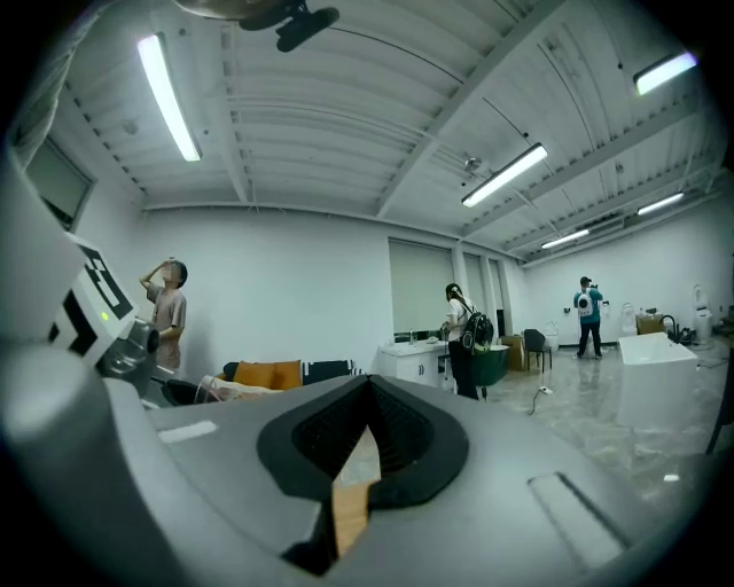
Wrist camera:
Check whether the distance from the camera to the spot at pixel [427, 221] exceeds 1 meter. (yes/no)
yes
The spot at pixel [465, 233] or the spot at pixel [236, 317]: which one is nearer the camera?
the spot at pixel [236, 317]
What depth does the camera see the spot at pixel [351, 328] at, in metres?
2.23 meters
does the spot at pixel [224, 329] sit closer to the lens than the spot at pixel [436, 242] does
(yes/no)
yes
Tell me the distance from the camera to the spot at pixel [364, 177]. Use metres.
1.90 meters
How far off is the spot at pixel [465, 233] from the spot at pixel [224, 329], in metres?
4.13 meters
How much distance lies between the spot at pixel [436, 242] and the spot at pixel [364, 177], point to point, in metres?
1.85 meters
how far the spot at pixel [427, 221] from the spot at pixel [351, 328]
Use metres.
2.18 meters
